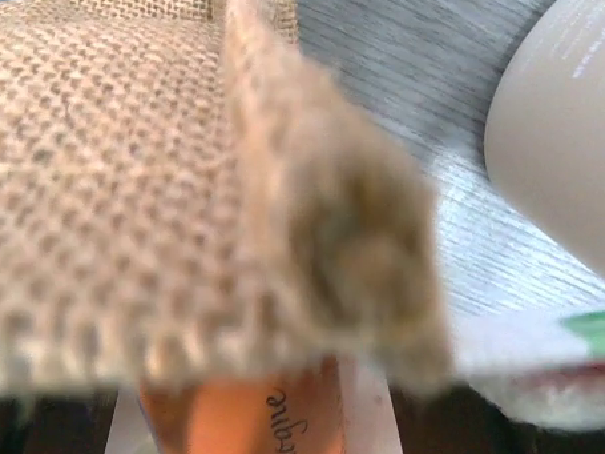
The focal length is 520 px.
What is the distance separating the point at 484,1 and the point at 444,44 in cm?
1.5

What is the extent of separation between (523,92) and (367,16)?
4.8 cm

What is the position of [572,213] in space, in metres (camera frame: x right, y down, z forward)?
(0.060, -0.003, 0.122)

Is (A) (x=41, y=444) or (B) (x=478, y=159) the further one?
(B) (x=478, y=159)

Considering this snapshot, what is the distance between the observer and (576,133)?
0.380ft

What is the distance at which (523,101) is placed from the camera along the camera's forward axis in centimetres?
13.8

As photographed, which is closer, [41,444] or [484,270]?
[41,444]

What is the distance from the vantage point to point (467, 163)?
16.8cm

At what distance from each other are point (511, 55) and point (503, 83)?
0.011 m

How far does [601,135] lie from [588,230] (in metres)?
0.021

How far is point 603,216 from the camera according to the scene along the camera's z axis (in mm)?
111

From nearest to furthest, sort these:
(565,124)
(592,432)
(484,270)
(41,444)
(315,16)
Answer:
(592,432), (41,444), (565,124), (315,16), (484,270)

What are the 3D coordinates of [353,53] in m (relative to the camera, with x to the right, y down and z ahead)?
(0.014, -0.050, 0.156)

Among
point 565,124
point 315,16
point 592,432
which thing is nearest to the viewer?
point 592,432

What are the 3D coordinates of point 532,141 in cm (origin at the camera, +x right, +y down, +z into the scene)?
(5.6, -2.1, 13.3)

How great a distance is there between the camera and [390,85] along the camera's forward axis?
0.523 ft

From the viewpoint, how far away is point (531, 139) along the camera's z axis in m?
0.133

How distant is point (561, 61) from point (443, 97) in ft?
0.128

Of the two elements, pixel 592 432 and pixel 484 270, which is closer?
pixel 592 432

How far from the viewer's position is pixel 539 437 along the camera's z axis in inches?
2.56

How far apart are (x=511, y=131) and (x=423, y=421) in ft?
0.260

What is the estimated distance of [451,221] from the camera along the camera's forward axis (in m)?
0.175

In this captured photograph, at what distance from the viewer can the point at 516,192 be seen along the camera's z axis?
0.149 metres
